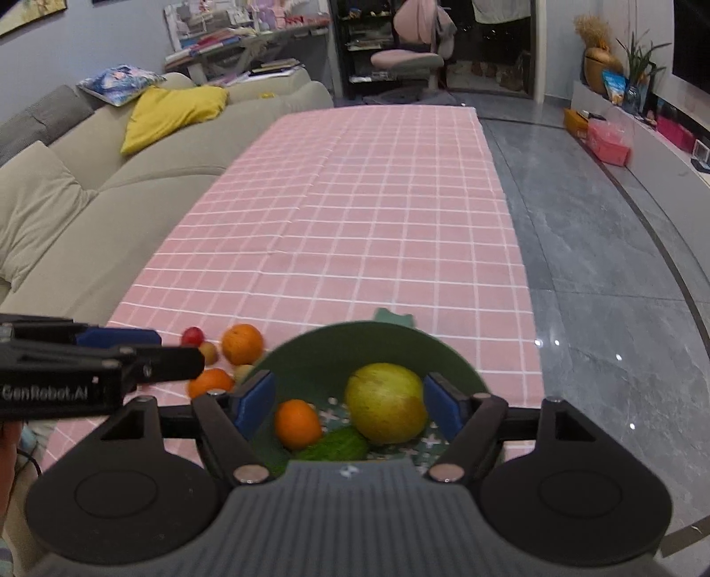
Pixel [279, 407] appears at a camera distance of 0.258 m.
Seen from the camera, pixel [545, 258] lies at a depth of 0.952 m.
Taking depth into account, pixel [279, 407] and pixel [204, 433] are 0.196 m apart.
From the look of it, pixel [158, 66] is 1.316 m from the camera.
distance from pixel [132, 127] to pixel [545, 258] is roughly 1.631 m
The distance from the camera to pixel [204, 433] is 0.071 m.
